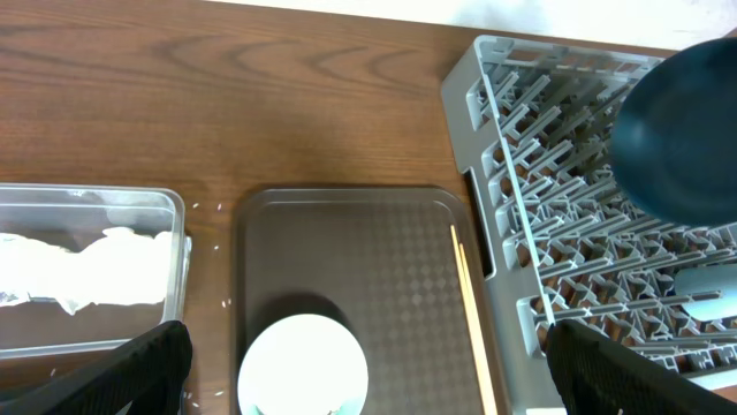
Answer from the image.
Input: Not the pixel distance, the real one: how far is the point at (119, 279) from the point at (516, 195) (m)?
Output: Just about 0.420 m.
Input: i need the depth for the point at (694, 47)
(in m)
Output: Its depth is about 0.386 m.
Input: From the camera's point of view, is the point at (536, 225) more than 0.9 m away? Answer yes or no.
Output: no
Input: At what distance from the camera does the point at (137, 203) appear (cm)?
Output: Looks like 33.6 cm.
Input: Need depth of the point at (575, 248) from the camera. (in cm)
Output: Estimated at 52.7 cm.
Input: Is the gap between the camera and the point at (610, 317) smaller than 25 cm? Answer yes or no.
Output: no
